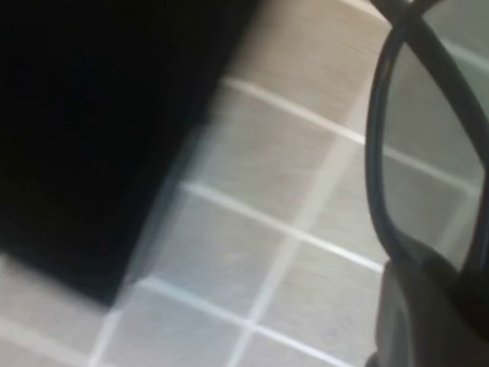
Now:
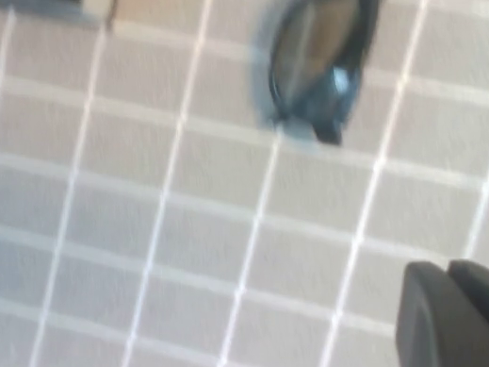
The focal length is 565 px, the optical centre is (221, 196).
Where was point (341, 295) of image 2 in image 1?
out of view
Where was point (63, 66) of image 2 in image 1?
[68, 318]
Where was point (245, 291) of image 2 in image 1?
out of view
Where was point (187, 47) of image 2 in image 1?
[235, 329]
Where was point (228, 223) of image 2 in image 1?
out of view
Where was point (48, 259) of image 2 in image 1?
out of view
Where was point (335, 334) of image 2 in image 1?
out of view
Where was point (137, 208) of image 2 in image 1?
out of view
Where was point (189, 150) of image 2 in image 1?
out of view
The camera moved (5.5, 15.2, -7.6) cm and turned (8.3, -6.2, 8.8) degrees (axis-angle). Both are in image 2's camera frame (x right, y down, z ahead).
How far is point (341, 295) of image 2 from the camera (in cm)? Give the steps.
Same point in image 1: out of view, so can't triangulate
Estimated depth ~ 27.7 cm
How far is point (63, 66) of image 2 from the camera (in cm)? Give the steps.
Same point in image 1: (68, 318)
Lens distortion: small
Without the rotation = (68, 318) rotated by (-8.3, 6.2, -8.8) degrees = (154, 421)
Parallax in y = 421 - 66 = 355 px
Pixels from centre = 421 - 196 = 225 px
Depth = (focal length * move down - pixels from centre * move ahead) / parallax = (565 * 15.2 - 225 * (-7.6)) / 355 = (8588 - (-1710)) / 355 = 10298 / 355 = 29.0 cm
